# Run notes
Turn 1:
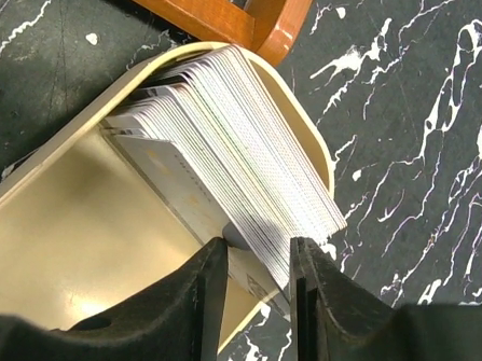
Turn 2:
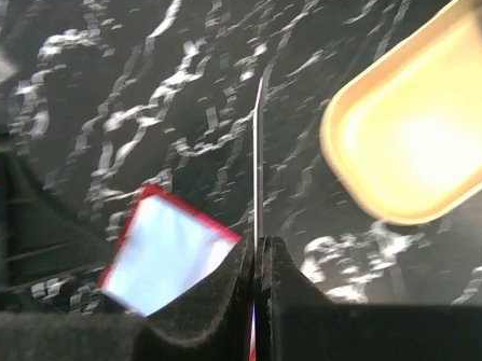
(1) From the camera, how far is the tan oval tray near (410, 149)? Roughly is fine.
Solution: 29 cm
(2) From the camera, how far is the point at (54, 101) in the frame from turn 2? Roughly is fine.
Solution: 43 cm
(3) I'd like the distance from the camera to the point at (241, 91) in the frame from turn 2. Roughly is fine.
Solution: 35 cm
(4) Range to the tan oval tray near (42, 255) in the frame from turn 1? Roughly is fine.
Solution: 18 cm
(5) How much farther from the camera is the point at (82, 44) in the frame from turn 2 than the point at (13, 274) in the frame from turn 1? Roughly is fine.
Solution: 24 cm
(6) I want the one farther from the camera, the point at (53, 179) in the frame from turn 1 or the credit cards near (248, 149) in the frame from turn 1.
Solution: The point at (53, 179) in the frame from turn 1
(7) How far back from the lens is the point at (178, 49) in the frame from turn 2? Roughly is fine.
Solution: 37 cm
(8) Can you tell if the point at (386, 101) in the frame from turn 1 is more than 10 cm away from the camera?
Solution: Yes
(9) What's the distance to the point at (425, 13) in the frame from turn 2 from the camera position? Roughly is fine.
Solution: 29 cm
